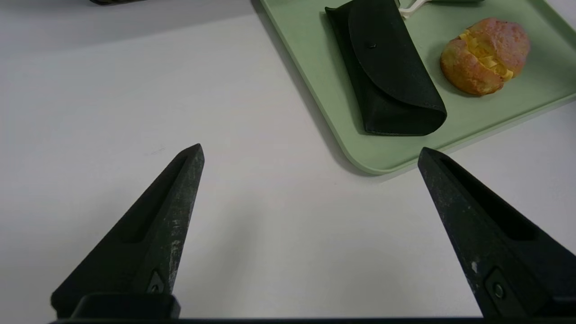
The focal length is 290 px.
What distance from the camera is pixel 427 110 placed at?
25.2cm

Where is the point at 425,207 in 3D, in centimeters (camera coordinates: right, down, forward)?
(12.2, 3.8, 25.5)

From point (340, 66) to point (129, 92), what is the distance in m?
0.205

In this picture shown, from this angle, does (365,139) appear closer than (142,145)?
No

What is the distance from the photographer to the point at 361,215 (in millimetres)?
243

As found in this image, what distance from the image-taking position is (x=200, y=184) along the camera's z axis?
23.4cm

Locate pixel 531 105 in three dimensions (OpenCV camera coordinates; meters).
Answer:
(0.275, -0.067, 0.324)

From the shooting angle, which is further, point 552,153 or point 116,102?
point 552,153

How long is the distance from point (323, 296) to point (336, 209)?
0.068 m

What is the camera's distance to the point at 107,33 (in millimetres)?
280

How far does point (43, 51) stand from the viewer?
261mm

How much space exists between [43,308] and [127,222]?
174 millimetres

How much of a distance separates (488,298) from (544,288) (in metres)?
0.021

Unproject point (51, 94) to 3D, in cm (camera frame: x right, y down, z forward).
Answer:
(-20.3, -6.0, 24.6)

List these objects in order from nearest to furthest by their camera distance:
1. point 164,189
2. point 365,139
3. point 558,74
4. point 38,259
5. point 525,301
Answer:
point 525,301 < point 164,189 < point 38,259 < point 365,139 < point 558,74

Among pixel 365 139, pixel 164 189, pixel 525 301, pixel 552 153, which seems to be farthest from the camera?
pixel 552 153

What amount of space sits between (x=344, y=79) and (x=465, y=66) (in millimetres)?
123

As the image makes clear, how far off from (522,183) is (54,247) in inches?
15.88

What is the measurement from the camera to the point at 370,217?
0.244 m

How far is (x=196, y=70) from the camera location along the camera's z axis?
0.278 metres

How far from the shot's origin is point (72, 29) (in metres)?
0.276

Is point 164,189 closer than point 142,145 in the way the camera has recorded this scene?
Yes

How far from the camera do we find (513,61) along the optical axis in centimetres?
27.8
